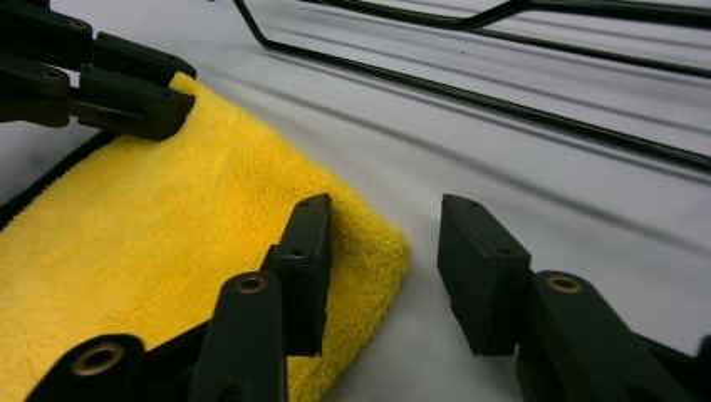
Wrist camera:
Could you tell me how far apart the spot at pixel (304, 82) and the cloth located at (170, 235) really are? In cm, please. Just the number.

9.1

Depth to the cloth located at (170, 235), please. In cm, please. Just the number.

11.9

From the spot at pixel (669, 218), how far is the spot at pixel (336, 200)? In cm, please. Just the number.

9.3

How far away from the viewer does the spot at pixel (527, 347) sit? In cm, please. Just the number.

6.8

